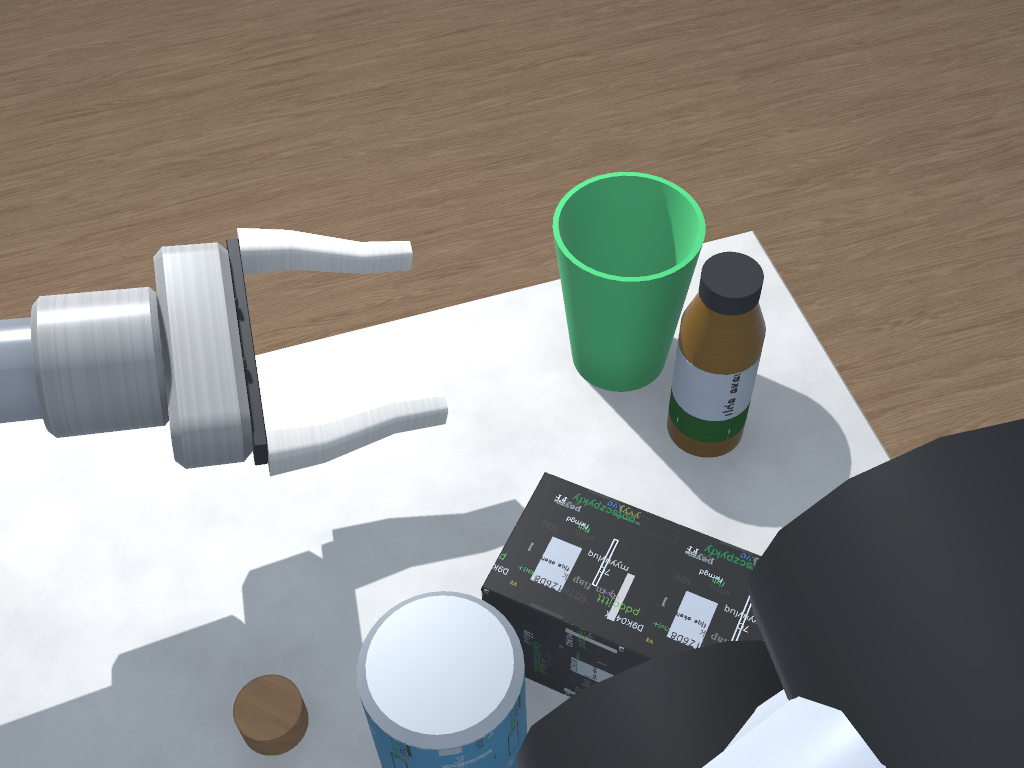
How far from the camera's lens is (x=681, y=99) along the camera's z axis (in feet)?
6.804

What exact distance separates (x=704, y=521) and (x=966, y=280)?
1321 mm

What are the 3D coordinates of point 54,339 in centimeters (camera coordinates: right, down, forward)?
(-19.6, -1.9, 51.7)

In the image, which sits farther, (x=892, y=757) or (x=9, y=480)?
(x=9, y=480)

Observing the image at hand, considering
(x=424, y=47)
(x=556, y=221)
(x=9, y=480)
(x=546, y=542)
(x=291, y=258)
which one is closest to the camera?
(x=546, y=542)

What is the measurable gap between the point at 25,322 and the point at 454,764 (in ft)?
0.877

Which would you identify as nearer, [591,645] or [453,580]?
[591,645]

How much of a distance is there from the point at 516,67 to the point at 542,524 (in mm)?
1697

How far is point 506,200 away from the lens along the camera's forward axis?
76.24 inches

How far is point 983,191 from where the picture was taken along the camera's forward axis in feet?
6.312

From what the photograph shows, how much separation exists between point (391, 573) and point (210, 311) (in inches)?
6.76

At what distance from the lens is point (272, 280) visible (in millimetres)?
1844

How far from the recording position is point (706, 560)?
54.5cm

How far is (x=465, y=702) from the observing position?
46.2 centimetres

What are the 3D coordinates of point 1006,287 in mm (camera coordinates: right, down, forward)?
(737, -144, 1802)

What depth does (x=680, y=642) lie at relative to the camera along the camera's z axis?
1.709ft

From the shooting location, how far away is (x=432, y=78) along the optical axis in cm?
212.3
